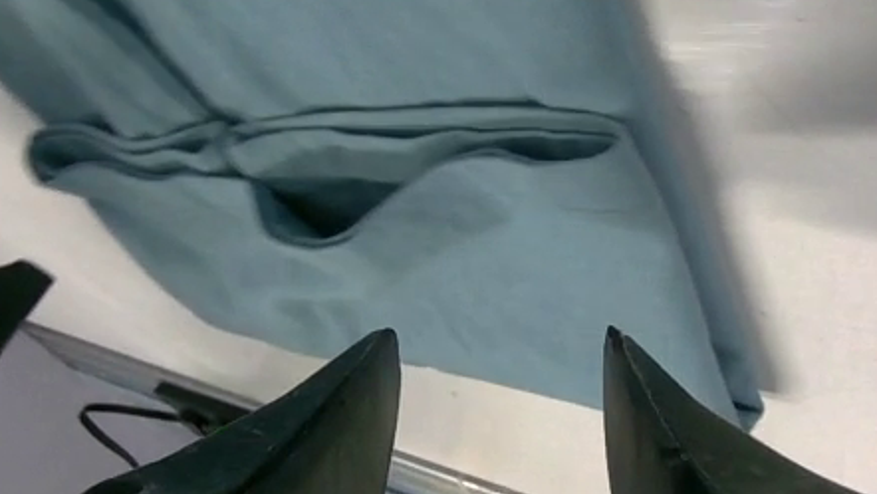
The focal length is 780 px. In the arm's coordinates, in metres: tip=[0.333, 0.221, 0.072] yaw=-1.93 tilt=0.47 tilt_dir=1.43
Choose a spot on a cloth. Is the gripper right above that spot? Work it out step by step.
Cloth: at (308, 22)
Where the gripper would land: (591, 187)
Offset right in the image ~ -0.071 m
Offset up in the image ~ 0.019 m
Image right, in the arm's axes = (cos(yaw), sin(yaw)) = (cos(-1.93), sin(-1.93)) = (-0.352, -0.936)
Image up, in the arm's axes = (-sin(yaw), cos(yaw)) = (0.936, -0.352)
Move = offset right * image right + offset up * image up = -0.071 * (-0.352, -0.936) + 0.019 * (0.936, -0.352) = (0.043, 0.060) m
Target = tip + move = (0.333, 0.221) + (0.043, 0.060) = (0.376, 0.281) m
Distance to move = sqrt(0.043**2 + 0.060**2) = 0.074 m
Lined up (within 0.02 m)? 0.074 >= 0.02, so no
